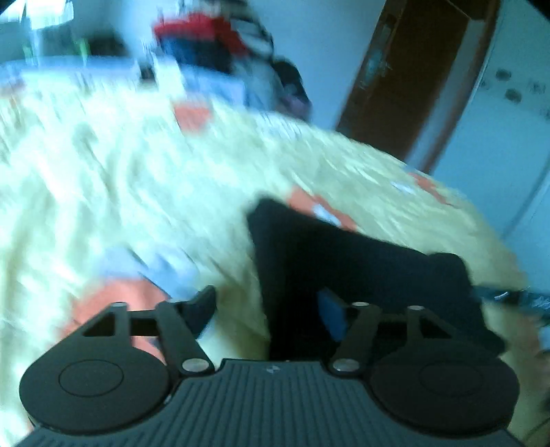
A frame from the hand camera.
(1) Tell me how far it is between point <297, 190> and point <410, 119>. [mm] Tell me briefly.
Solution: Best guess: 2332 millimeters.
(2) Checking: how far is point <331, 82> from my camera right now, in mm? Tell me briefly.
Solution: 2001 millimeters or so.
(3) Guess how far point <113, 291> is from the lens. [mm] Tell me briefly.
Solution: 148 millimeters from the camera.
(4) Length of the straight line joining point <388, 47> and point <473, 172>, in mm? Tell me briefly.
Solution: Roughly 1389 millimeters.
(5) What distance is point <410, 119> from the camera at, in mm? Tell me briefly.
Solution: About 2006 millimeters from the camera.
